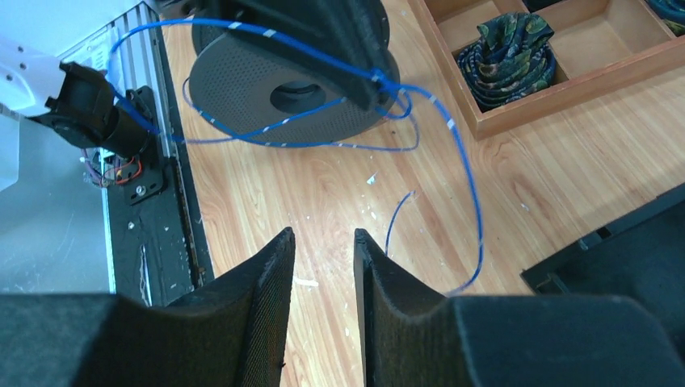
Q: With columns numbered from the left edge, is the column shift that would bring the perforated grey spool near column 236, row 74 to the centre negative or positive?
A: positive
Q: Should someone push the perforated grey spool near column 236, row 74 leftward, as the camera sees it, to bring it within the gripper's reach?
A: no
